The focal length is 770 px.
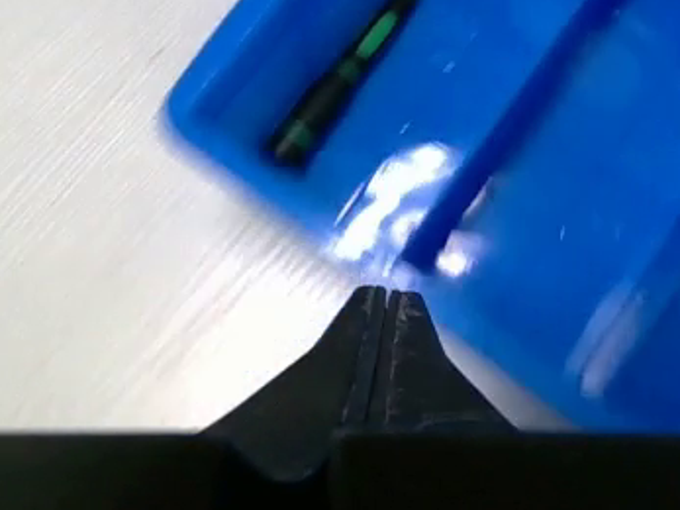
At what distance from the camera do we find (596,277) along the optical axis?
0.313 m

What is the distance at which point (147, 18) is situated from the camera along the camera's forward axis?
35.5 cm

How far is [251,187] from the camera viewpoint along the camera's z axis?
0.252 meters

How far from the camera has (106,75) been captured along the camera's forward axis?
353 millimetres

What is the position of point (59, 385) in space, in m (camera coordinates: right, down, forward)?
(-0.116, 0.054, 0.335)

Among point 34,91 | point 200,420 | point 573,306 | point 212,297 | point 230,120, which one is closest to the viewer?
point 200,420

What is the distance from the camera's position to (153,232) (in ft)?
1.115

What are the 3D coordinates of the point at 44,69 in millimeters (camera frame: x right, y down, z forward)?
(-133, -84, 357)

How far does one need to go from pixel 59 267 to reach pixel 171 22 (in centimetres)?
12.0

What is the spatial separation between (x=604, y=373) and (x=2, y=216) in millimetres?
265

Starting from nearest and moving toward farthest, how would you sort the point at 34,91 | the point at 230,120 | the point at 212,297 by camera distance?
the point at 230,120
the point at 212,297
the point at 34,91

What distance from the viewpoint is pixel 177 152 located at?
0.344 metres

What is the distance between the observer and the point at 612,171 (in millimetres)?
318

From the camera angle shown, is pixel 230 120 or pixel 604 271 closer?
pixel 230 120

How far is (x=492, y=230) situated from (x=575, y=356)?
6.2 cm

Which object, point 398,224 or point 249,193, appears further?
point 398,224

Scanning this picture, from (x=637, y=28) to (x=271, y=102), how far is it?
0.542 feet

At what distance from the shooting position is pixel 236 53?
0.850 ft

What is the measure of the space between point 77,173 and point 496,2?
20.0cm

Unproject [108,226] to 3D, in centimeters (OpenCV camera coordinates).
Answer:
(-9.9, -1.3, 34.3)

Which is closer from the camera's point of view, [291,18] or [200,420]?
[200,420]

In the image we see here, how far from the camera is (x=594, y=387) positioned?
12.06 inches
